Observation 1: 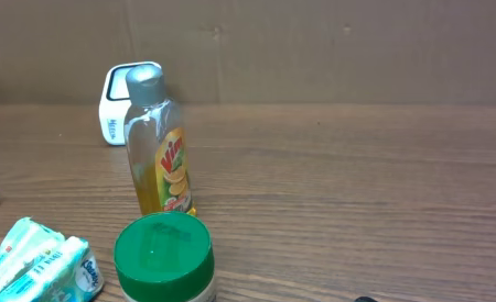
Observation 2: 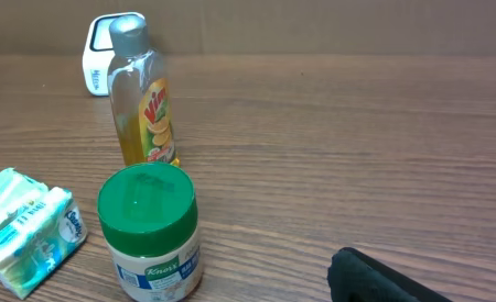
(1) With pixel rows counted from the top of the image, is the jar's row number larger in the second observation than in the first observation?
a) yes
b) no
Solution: b
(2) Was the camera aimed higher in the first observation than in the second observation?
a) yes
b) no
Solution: a
